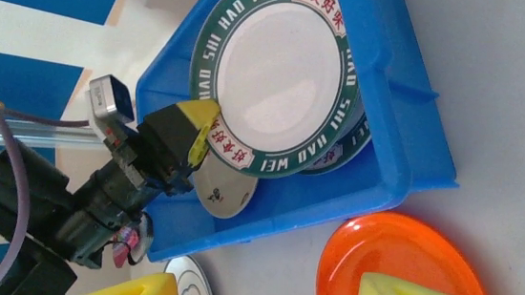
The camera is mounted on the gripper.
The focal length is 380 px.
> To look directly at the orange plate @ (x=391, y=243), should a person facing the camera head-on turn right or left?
left
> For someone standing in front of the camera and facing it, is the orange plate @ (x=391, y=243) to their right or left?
left
